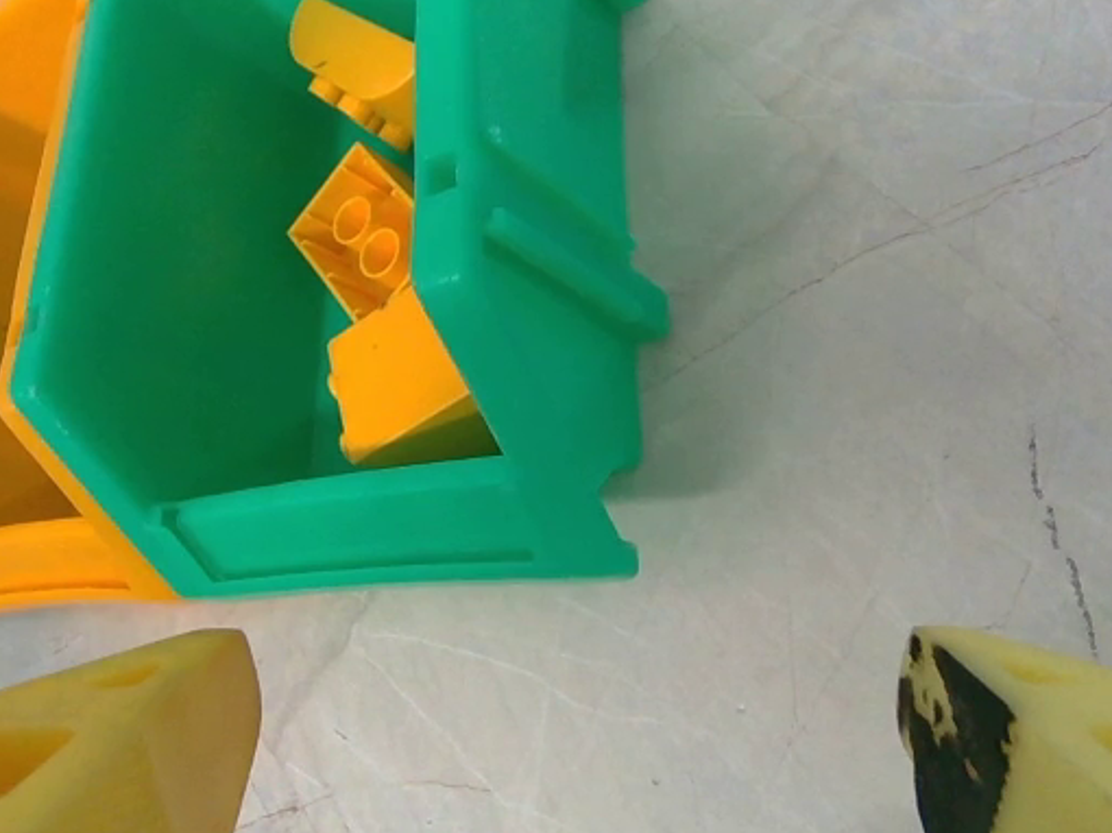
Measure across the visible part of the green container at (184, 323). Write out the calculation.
Actual size ≈ 12.9 cm
Edge pixels: (51, 209), (624, 209)
Size in pixels = 624 - 51 = 573 px
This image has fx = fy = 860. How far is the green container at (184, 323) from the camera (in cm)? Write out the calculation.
Distance = focal length · actual size / size in pixels = 860 · 12.9 / 573 = 19.4 cm
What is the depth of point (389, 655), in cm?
21.0
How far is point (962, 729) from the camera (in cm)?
7.9
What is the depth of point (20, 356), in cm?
18.1
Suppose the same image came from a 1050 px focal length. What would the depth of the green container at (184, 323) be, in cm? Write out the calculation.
Distance = focal length · actual size / size in pixels = 1050 · 12.9 / 573 = 23.6 cm
